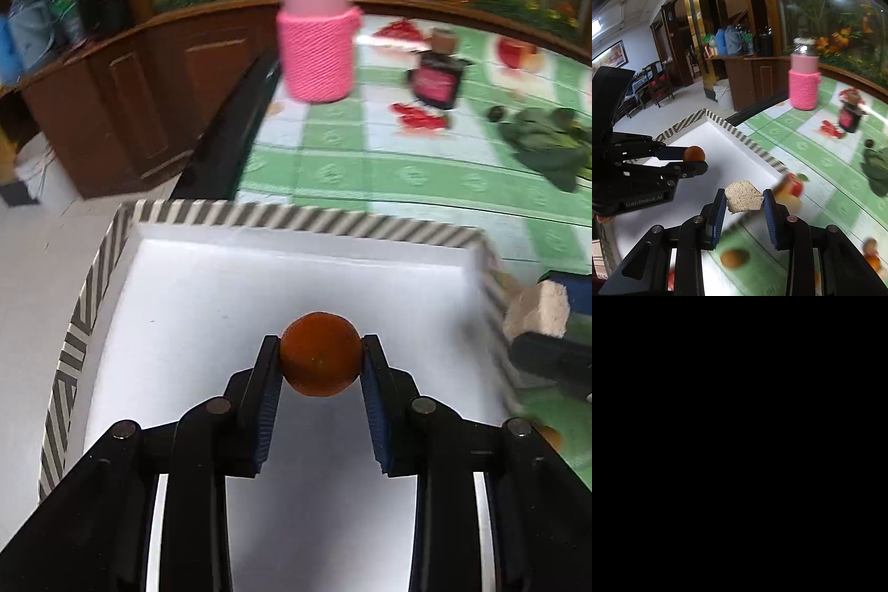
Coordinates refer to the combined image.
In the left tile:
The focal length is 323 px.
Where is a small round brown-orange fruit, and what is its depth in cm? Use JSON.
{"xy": [319, 355], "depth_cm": 10.1}
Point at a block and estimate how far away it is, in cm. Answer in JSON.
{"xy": [537, 311], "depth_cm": 9.6}
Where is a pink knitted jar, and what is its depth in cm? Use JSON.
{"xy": [318, 50], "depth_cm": 26.1}
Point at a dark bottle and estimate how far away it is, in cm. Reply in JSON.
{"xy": [435, 81], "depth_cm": 29.4}
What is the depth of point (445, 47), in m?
0.263
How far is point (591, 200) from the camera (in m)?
0.246
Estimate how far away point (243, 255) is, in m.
0.193
